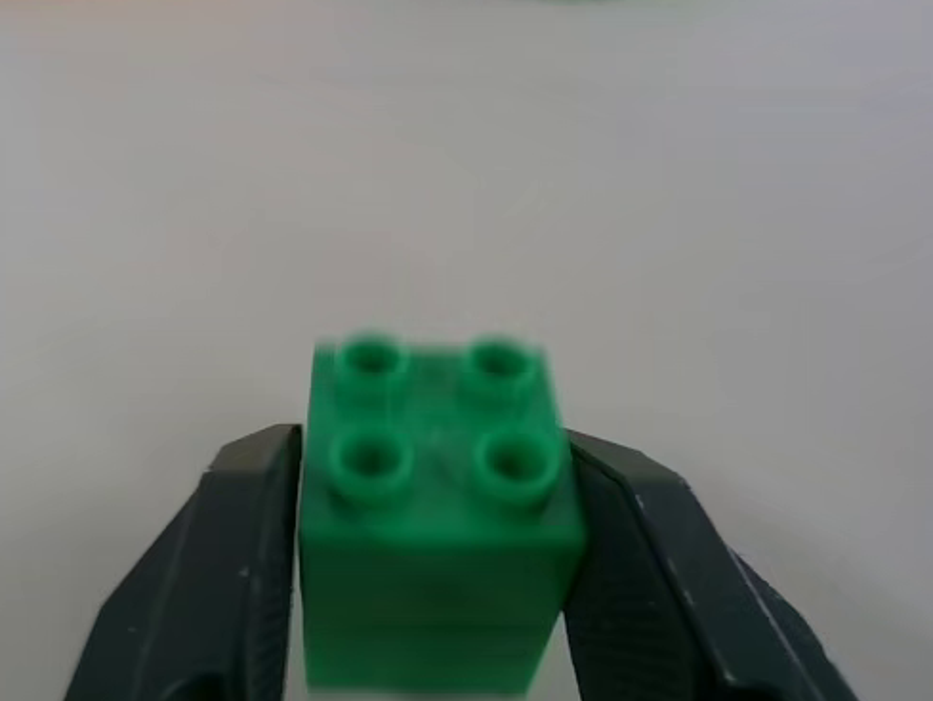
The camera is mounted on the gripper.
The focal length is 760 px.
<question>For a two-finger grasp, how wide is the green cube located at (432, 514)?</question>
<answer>3 centimeters</answer>
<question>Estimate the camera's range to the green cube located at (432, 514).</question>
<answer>8 centimeters</answer>
